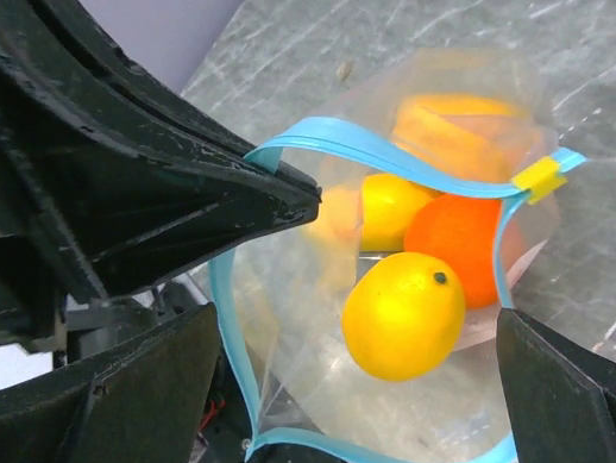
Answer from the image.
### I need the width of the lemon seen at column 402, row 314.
0.074 m.

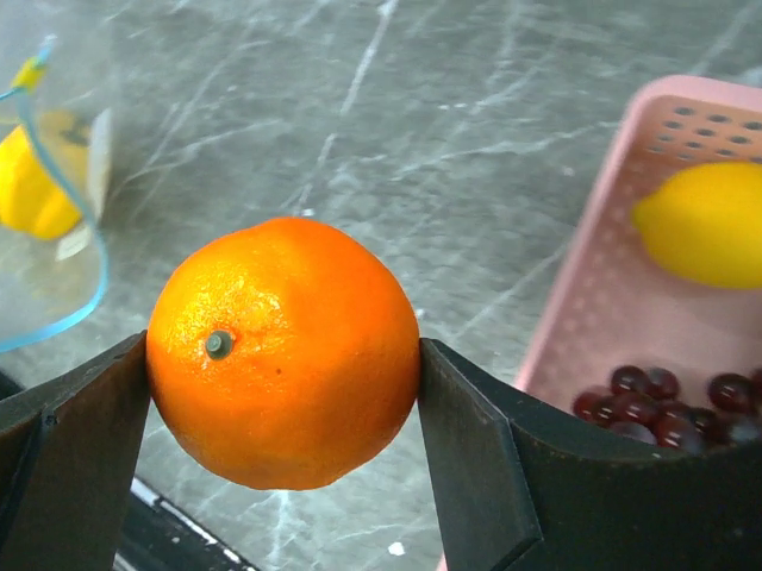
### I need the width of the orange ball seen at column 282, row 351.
0.069 m.

